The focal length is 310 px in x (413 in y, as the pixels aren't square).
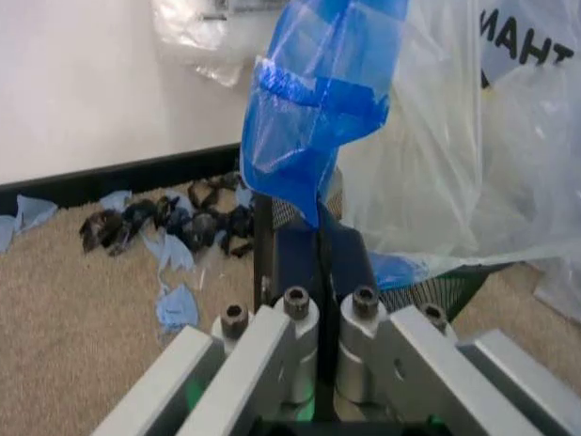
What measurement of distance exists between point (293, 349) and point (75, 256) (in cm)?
50.8

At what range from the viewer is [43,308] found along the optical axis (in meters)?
0.410

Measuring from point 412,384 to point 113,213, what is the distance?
1.819 feet

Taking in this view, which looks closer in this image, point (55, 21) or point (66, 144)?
point (55, 21)

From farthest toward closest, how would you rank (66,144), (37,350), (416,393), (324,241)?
1. (66,144)
2. (37,350)
3. (324,241)
4. (416,393)

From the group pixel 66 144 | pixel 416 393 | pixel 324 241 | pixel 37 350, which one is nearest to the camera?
pixel 416 393

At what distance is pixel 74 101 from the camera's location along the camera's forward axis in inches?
17.63

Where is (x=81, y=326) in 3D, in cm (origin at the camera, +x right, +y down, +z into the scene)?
(-28.1, 11.0, 40.4)

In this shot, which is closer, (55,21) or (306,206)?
(306,206)

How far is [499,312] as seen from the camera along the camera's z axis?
0.531 metres

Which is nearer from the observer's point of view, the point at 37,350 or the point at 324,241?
the point at 324,241

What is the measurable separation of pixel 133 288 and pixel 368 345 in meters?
0.450

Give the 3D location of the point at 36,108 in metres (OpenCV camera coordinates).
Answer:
(-0.364, -0.118, 0.430)

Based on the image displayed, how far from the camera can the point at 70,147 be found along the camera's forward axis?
476 mm

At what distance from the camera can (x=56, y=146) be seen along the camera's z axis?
1.526ft

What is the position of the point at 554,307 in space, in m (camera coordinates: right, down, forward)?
(0.466, 0.119, 0.544)

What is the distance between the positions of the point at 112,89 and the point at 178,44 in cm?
14.0

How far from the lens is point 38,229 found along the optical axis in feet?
1.575

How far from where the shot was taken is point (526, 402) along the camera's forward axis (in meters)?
0.063

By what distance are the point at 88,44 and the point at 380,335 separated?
504 millimetres

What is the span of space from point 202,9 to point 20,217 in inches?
14.86

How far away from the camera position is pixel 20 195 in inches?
18.19

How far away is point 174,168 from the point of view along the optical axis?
56.9 cm
